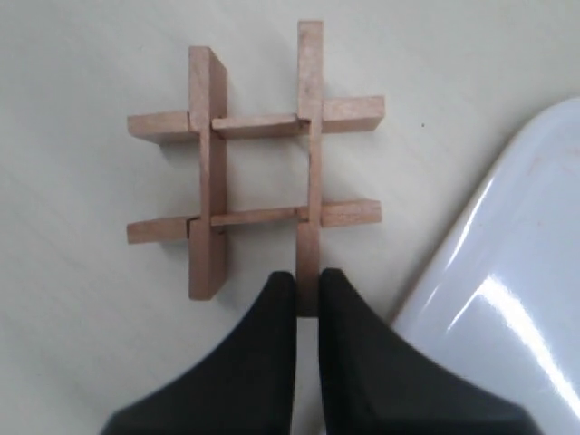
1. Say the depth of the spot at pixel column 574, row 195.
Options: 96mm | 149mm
149mm
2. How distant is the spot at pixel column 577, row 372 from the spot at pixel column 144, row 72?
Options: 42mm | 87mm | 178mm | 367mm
178mm
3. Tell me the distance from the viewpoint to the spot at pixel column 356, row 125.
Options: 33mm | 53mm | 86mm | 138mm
138mm
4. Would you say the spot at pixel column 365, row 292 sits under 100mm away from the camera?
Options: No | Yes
No
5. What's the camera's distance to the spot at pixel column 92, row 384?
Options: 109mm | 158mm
158mm
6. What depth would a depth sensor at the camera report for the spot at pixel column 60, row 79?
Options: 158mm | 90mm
158mm
